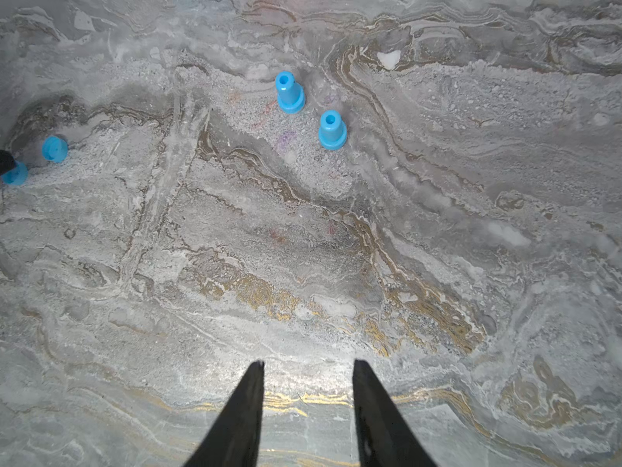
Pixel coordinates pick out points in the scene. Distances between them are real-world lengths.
the spot at (x=190, y=273) / the spot at (x=589, y=38) distance:
41 cm
the spot at (x=308, y=237) camera range:
24 cm
the spot at (x=396, y=229) depth from viewpoint:
23 cm
depth at the spot at (x=478, y=17):
23 cm
the spot at (x=190, y=273) z-depth:
26 cm
